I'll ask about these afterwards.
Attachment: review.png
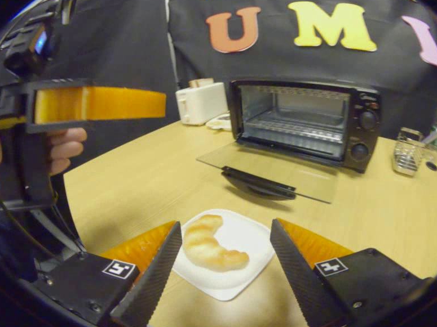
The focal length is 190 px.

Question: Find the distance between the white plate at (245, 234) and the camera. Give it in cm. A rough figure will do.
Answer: 23

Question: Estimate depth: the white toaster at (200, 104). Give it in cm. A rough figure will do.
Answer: 63

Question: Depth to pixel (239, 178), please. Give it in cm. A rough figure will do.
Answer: 31

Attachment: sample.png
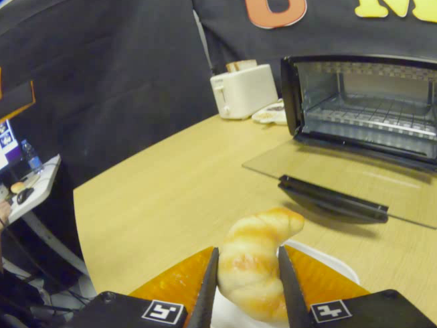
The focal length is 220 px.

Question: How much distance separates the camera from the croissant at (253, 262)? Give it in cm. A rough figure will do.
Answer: 11

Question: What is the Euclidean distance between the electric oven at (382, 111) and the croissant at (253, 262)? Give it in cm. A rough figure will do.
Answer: 48

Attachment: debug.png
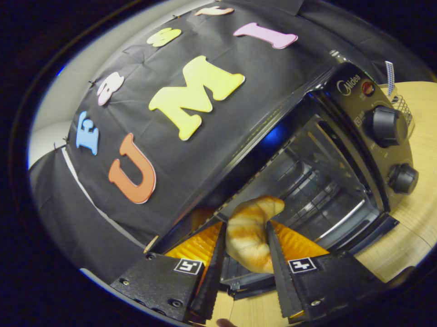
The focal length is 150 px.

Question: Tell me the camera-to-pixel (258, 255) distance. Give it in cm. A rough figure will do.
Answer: 9

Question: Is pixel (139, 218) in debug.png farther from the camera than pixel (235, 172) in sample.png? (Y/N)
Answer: Y

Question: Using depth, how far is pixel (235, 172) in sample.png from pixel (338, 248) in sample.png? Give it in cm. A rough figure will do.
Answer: 24

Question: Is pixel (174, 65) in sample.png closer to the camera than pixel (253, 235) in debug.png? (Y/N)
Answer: N

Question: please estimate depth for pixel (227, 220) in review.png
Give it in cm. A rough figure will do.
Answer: 26

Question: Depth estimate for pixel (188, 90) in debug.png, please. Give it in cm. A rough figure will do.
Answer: 50

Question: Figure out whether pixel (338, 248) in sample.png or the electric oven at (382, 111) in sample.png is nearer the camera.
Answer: pixel (338, 248) in sample.png

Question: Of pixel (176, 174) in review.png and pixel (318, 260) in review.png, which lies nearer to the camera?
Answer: pixel (318, 260) in review.png

